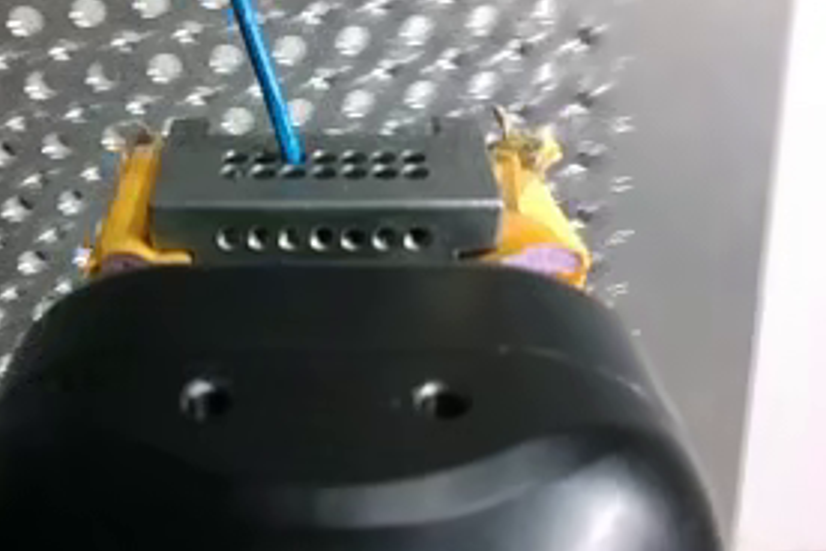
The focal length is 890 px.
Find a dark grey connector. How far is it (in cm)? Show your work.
Location: (318, 223)
Edge pixels: (154, 190), (498, 194)
Apparent span = sqrt((498 - 154)^2 + (194 - 190)^2) = 344 px
Actual span: about 4.7 cm
Distance = focal length * actual span / apparent span = 890 * 4.7 / 344 = 12.2 cm
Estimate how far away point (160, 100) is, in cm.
29.2
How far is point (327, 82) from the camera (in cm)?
28.9
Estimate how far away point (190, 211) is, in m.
0.12
